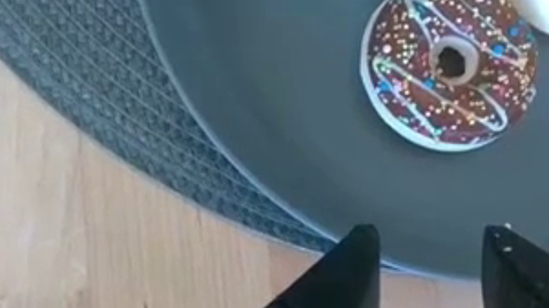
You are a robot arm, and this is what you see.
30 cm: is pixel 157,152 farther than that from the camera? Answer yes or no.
No
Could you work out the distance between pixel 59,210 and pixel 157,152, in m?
Estimated: 0.029 m.
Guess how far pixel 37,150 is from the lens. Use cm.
It's roughly 16.8 cm from the lens.
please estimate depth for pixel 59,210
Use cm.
16.5 cm.
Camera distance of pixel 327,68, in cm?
Approximately 16.9 cm.
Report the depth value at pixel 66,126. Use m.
Maybe 0.169 m.
